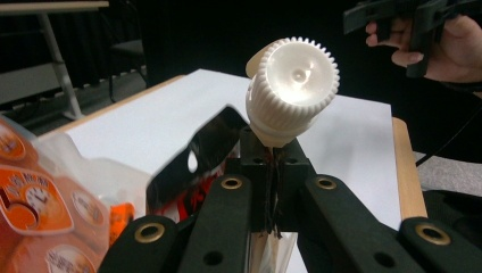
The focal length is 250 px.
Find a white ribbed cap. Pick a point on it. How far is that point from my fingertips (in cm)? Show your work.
Where the fingertips would meet: at (262, 153), depth ≈ 11.4 cm
White ribbed cap: at (294, 82), depth ≈ 7.3 cm
Forward = object depth − fingertip depth = 7.3 − 11.4 = -4.1 cm
Right of the fingertips ≈ 0.6 cm
Down from the fingertips ≈ -2.4 cm
Distance = √(forward² + right² + down²) = √((-4.1)² + 0.6² + (-2.4)²) = 4.8 cm
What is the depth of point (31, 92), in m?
1.480
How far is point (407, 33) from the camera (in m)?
0.335
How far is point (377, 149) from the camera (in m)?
0.400
